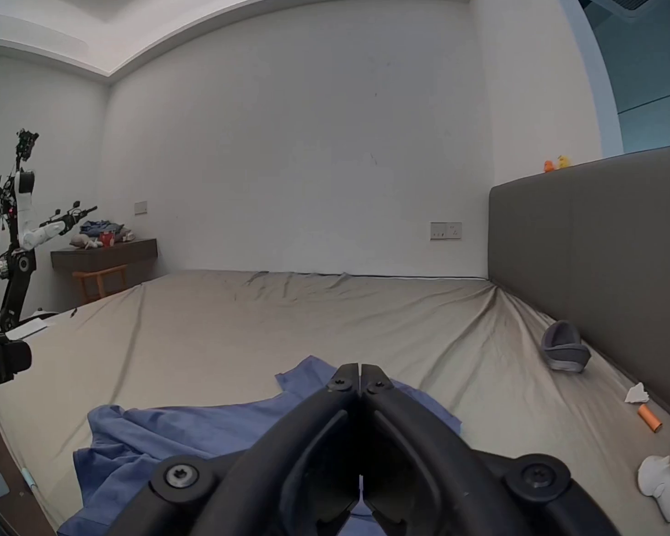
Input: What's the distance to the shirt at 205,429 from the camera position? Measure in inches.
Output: 14.0 in
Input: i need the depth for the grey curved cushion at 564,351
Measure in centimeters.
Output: 38.5 cm
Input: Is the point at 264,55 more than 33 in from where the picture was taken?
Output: Yes
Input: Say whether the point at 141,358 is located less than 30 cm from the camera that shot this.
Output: No
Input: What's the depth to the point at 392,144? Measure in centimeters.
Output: 127.1 cm
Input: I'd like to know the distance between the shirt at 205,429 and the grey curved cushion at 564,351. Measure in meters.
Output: 0.708 m
